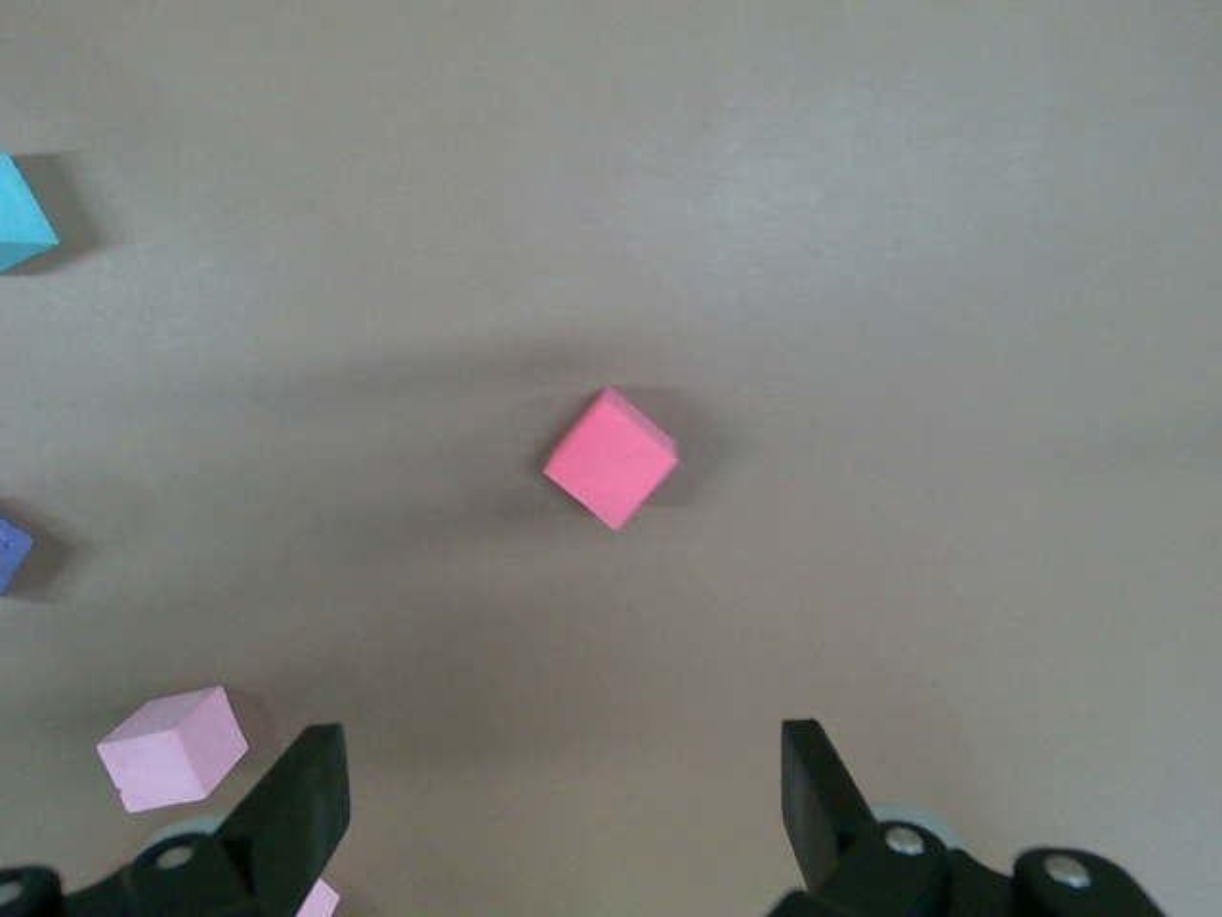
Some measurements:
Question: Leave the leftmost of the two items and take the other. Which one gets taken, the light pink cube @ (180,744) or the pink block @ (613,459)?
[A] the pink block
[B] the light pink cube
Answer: [A] the pink block

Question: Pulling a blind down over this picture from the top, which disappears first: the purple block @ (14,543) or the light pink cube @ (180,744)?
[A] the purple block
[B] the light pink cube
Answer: [A] the purple block

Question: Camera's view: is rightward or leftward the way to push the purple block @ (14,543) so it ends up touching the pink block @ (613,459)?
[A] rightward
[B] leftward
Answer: [A] rightward

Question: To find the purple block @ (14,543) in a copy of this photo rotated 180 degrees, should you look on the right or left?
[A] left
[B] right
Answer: [B] right

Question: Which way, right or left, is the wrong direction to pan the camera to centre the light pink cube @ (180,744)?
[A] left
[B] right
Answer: [B] right

